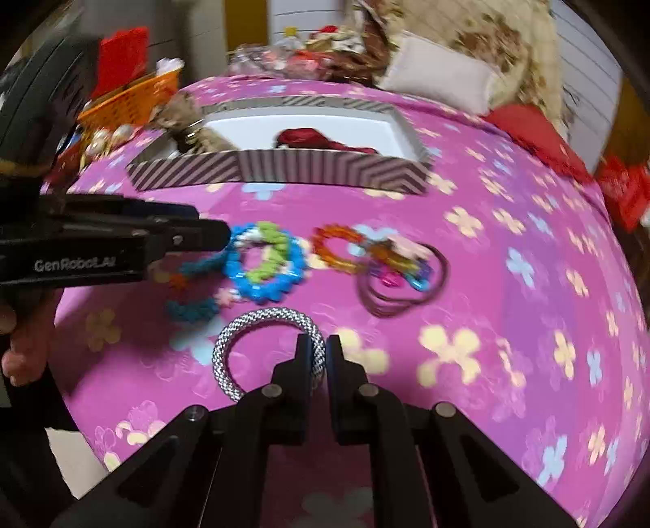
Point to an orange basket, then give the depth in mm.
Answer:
(134, 102), 385 mm

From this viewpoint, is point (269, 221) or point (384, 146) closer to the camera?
point (269, 221)

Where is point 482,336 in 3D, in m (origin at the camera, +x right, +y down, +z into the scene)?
(0.111, 0.039, 0.133)

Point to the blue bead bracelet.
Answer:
(264, 288)

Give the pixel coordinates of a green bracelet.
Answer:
(272, 254)

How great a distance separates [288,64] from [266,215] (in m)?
0.96

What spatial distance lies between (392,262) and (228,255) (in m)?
0.11

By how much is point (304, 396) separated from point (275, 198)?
0.17 m

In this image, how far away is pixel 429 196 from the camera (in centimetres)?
22.0

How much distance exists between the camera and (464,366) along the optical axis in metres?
0.12

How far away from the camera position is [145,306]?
0.14 m

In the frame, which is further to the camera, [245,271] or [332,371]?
[245,271]

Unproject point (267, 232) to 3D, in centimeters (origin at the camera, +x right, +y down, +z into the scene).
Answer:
(-3.1, -3.1, 16.7)

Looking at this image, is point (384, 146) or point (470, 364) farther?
point (384, 146)

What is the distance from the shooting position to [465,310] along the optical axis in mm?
145

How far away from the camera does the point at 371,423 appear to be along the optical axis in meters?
0.07

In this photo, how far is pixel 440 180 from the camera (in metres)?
0.24

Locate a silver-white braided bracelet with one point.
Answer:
(260,319)

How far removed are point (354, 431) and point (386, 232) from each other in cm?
15.3

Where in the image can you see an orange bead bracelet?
(333, 252)

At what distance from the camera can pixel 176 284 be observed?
15.3 centimetres

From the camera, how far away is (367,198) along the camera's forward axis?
21.3 centimetres
